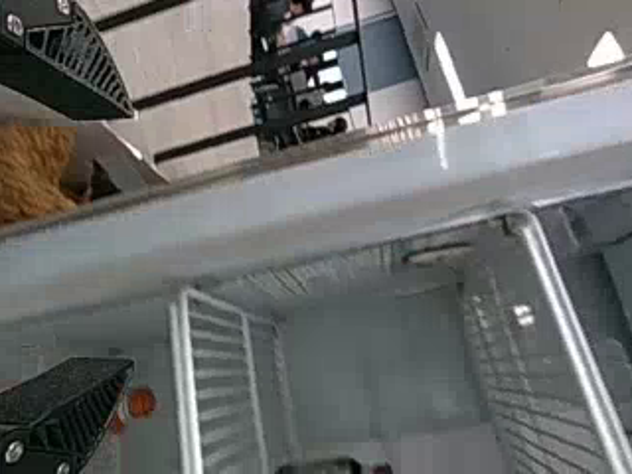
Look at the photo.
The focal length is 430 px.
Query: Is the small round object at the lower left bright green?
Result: No, the small round object there is orange.
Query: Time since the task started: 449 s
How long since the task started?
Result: 449 s
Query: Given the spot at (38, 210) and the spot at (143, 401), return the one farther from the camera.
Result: spot at (38, 210)
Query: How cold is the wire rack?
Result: I can't tell its temperature from a photo.
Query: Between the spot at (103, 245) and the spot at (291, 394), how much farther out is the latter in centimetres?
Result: 32.7
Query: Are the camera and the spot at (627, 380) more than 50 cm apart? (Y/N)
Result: N
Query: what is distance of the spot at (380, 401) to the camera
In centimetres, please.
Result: 62.7
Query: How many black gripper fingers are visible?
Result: Two
